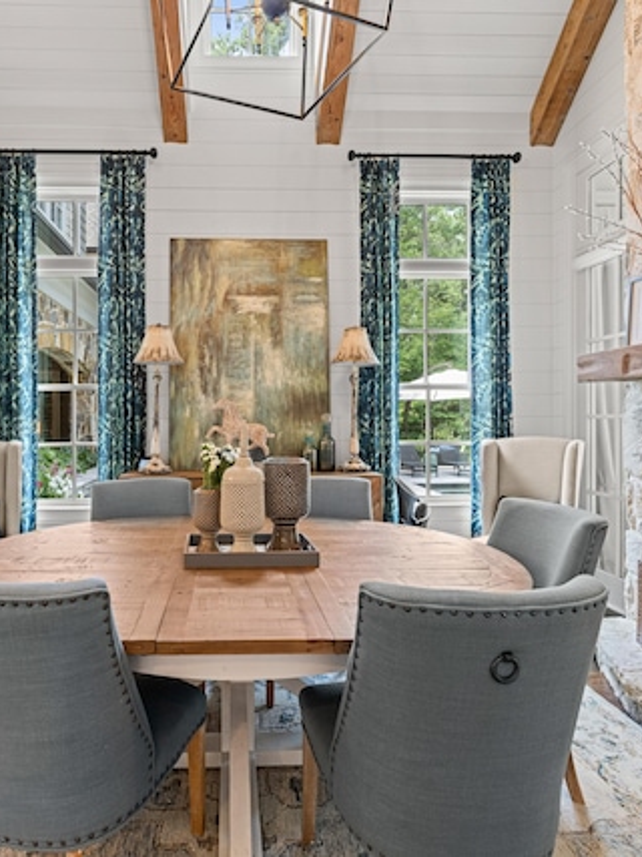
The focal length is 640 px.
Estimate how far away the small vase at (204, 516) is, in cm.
202.7
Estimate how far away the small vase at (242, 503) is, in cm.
192.9
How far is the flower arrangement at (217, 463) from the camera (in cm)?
203.1
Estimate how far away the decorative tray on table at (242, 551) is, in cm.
180.8
